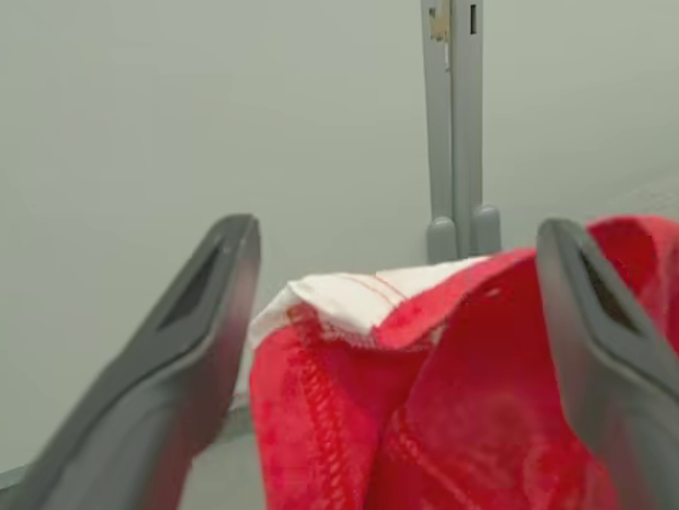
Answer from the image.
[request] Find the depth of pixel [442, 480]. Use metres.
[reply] 0.135 metres, roughly.
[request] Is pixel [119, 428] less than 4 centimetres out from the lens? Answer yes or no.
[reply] no
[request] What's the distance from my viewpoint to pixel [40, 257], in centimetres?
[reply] Somewhere near 70.9 centimetres.
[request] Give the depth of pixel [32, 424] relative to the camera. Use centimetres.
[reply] I'd say 77.5 centimetres.
